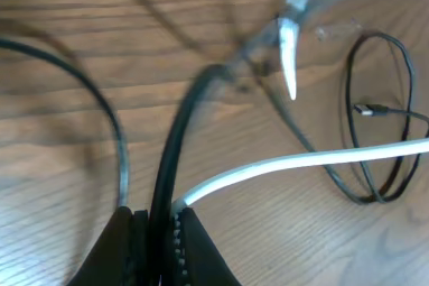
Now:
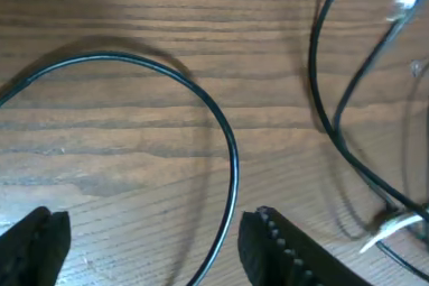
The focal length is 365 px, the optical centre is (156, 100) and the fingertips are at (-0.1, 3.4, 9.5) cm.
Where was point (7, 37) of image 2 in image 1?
out of view
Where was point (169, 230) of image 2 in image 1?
[64, 223]
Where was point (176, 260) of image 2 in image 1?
[74, 254]
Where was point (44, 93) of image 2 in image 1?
out of view
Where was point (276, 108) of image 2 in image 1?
[174, 83]
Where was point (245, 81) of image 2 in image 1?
[137, 58]
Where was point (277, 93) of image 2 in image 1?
[174, 68]
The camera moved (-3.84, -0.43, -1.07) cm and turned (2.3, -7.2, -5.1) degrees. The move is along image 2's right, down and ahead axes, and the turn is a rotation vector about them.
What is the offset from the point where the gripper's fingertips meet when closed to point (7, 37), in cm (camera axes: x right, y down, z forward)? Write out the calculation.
In image 1: out of view, so can't triangulate
Estimated depth ≈ 17.0 cm
Right of the camera = (x - centre x) × depth / focal length = (7 - 156) × 17.0 / 365 = -6.9 cm
Down from the camera = (y - centre y) × depth / focal length = (37 - 100) × 17.0 / 365 = -2.9 cm
Offset = (right, down, depth) - fingertips = (-6.9, -2.9, 17.0) - (-0.1, 3.4, 9.5) = (-6.8, -6.3, 7.5) cm
Between the fingers? no
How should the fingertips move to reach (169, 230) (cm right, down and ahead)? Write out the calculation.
In image 1: (64, 223)
Lens distortion: small
Without the rotation = (64, 223) rotated by (-2.3, 7.2, 5.1) degrees = (100, 230)
Disparity in x = 100 - 169 = -69 px
Pixels from centre = 100 - 156 = -56 px
Depth = (focal length × move right - pixels from centre × move ahead) / disparity = (365 × (-3.84) - (-56) × (-1.07)) / (-69) = (-1401.6 - 59.92) / (-69) = -1461.52 / (-69) = 21.2 cm
Right of the camera = (x - centre x) × depth / focal length = (169 - 156) × 21.2 / 365 = 0.8 cm
Down from the camera = (y - centre y) × depth / focal length = (230 - 100) × 21.2 / 365 = 7.6 cm
Offset = (right, down, depth) - fingertips = (0.8, 7.6, 21.2) - (-0.1, 3.4, 9.5) = (0.9, 4.2, 11.7) cm
Between the fingers? no
